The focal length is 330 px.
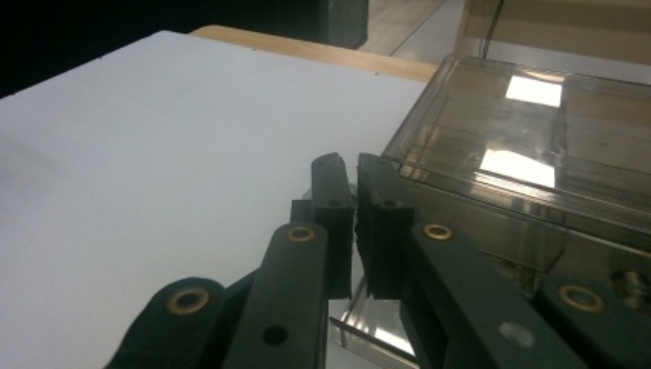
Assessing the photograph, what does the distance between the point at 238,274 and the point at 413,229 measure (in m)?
0.18

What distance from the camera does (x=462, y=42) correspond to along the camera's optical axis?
1.38 m

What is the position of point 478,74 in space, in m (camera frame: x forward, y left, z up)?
(0.216, -0.100, 0.071)

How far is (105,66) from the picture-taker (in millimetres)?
491

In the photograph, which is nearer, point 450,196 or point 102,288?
point 450,196

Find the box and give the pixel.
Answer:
[524, 146]

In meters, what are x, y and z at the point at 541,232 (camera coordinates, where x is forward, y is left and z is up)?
(0.134, -0.088, -0.020)

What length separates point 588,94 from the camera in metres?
0.20

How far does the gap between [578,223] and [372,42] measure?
223.7 cm

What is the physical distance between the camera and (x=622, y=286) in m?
0.12

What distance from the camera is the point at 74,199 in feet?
0.94

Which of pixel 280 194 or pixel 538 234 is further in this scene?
pixel 280 194

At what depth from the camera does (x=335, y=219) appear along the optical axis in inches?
3.18

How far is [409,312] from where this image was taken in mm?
78

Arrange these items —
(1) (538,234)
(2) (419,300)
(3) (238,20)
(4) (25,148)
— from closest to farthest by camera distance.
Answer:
(2) (419,300) → (1) (538,234) → (4) (25,148) → (3) (238,20)

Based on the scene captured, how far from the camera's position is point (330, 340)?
19.6cm

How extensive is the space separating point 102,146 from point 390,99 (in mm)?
319

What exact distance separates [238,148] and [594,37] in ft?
4.40
